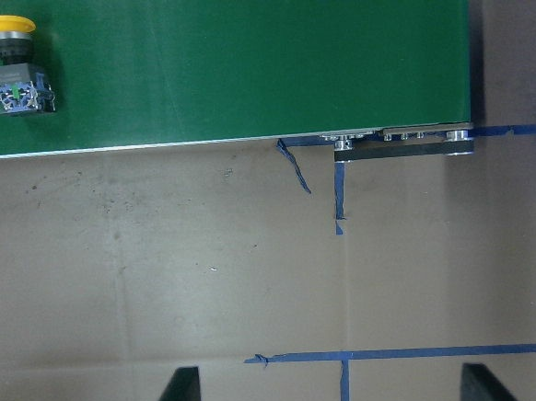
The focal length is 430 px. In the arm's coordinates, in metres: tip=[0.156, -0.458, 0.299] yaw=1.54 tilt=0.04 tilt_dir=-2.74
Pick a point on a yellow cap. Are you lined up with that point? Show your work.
Yellow cap: pixel (17, 23)
Spot straight below the gripper: (314, 254)
Offset right in the image ≈ -0.249 m
Offset up in the image ≈ 0.216 m
Image right, in the arm's axes = (cos(yaw), sin(yaw)) = (cos(1.54), sin(1.54)) = (0.031, 1.000)
Image up, in the arm's axes = (-sin(yaw), cos(yaw)) = (-1.000, 0.031)
Move = offset right × image right + offset up × image up = -0.249 × (0.031, 1.000) + 0.216 × (-1.000, 0.031) = (-0.224, -0.242) m
Target = tip + move = (0.156, -0.458) + (-0.224, -0.242) = (-0.068, -0.700) m
Distance to move = √((-0.224)² + (-0.242)²) = 0.330 m
Lined up (within 0.02 m)? 0.330 ≥ 0.02, so no
